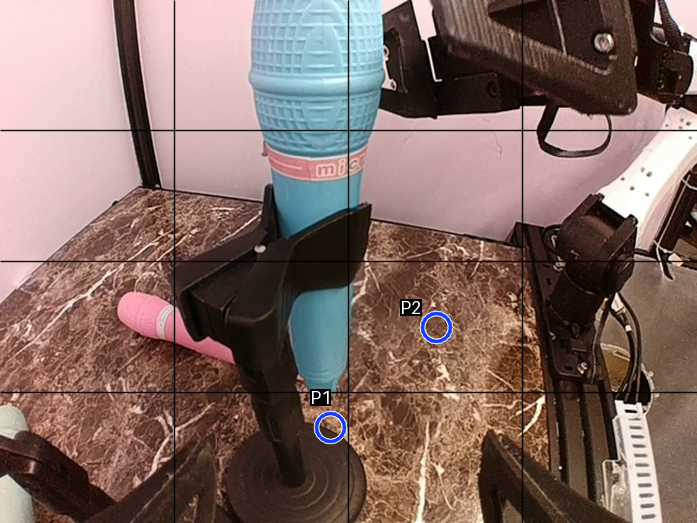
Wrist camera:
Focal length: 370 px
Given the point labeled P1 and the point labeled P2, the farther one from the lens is the point labeled P2.
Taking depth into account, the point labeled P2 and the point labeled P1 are 16.4 cm apart.
